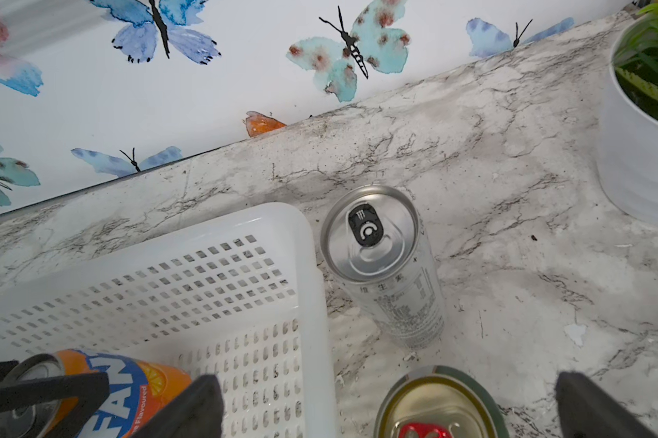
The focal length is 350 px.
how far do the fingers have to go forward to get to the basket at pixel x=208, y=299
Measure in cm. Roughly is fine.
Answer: 17 cm
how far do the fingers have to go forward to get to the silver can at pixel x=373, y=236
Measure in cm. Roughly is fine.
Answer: 9 cm
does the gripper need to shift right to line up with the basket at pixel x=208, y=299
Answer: No
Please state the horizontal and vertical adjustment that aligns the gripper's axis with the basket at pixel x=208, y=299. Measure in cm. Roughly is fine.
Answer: Left 15 cm, then down 12 cm
